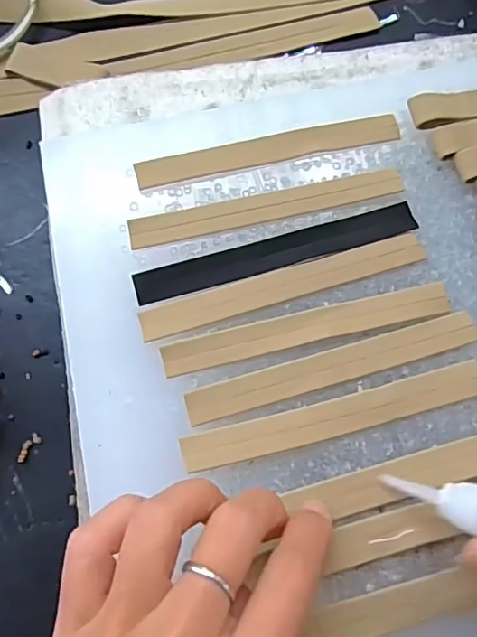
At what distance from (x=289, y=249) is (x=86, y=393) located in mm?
110

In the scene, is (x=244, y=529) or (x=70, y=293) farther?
(x=70, y=293)

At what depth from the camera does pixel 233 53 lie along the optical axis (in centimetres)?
31.9

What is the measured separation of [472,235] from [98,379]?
0.182 metres

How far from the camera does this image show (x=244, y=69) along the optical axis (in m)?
0.287

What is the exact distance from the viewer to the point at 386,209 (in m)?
0.247

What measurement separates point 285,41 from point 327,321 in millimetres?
195

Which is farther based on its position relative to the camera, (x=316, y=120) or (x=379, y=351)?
(x=316, y=120)

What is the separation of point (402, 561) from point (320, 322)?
10.1 centimetres

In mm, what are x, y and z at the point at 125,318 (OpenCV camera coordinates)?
(-49, 0, 234)

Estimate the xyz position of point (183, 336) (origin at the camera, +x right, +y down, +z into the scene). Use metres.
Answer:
(-0.024, 0.007, 0.233)

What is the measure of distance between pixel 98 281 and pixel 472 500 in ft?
0.566

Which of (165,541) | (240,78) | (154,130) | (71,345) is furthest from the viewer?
(240,78)

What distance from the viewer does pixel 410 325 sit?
0.236 m

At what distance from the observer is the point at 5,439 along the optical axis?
0.876 feet

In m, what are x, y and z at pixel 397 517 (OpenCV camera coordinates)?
(0.064, 0.079, 0.217)

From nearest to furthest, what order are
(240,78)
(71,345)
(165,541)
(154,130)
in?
(165,541)
(71,345)
(154,130)
(240,78)

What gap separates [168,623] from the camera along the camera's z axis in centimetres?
15.5

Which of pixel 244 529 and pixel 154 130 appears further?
pixel 154 130

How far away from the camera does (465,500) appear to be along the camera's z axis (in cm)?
19.1

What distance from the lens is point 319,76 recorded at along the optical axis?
0.286m

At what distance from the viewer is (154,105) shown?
11.04 inches

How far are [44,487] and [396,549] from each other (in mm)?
164
